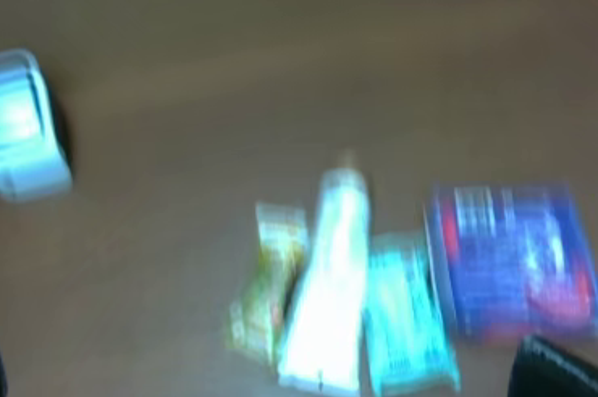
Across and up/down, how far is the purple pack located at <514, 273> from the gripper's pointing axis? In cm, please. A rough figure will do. 23 cm right, 20 cm down
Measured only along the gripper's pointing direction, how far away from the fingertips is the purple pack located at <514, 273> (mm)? 308 mm
